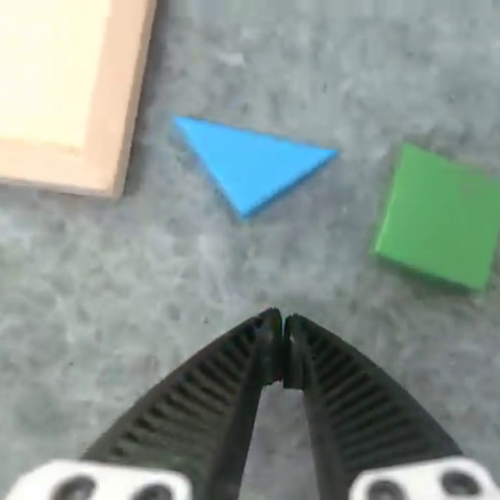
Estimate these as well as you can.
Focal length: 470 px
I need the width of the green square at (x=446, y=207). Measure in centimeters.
About 3.5 centimeters across.
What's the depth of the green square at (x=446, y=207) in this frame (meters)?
It's roughly 0.140 meters from the lens.
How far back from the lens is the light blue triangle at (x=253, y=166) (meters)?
Maybe 0.134 meters.
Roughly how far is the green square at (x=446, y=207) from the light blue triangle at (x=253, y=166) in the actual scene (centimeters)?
They're about 5.8 centimeters apart.
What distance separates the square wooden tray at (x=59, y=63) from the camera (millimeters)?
It's roughly 134 millimeters from the lens.
